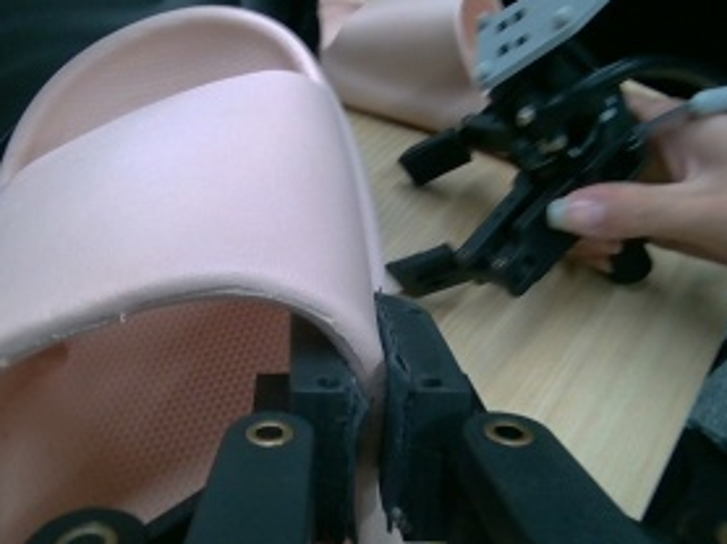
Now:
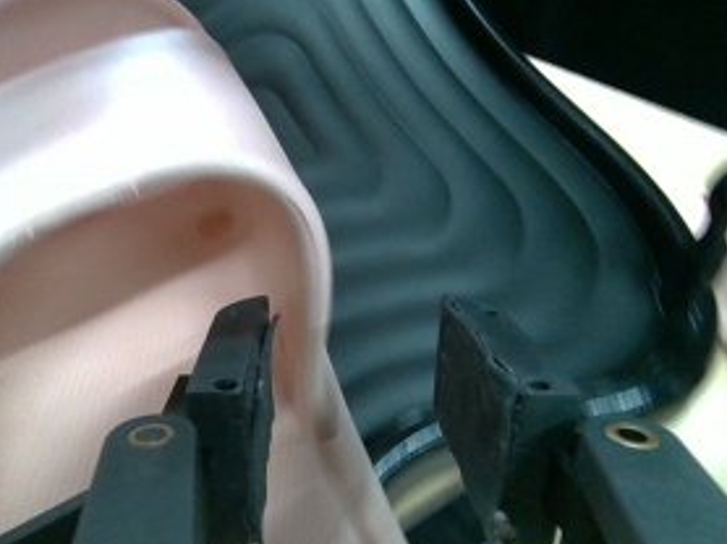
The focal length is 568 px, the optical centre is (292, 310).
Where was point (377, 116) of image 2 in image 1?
out of view
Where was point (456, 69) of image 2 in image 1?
out of view
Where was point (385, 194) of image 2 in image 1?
out of view
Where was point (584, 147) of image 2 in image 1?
out of view
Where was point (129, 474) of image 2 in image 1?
on the gripper
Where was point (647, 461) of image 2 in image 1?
on the gripper
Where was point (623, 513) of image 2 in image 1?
on the gripper
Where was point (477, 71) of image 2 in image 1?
out of view
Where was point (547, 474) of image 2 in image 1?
on the gripper
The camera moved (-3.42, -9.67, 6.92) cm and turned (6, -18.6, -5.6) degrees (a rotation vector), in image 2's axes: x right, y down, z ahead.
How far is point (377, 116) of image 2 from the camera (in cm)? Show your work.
Same point in image 1: out of view, so can't triangulate
Estimated depth ≈ 23.2 cm
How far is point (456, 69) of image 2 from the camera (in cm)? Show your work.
Same point in image 1: out of view, so can't triangulate
Estimated depth ≈ 23.7 cm
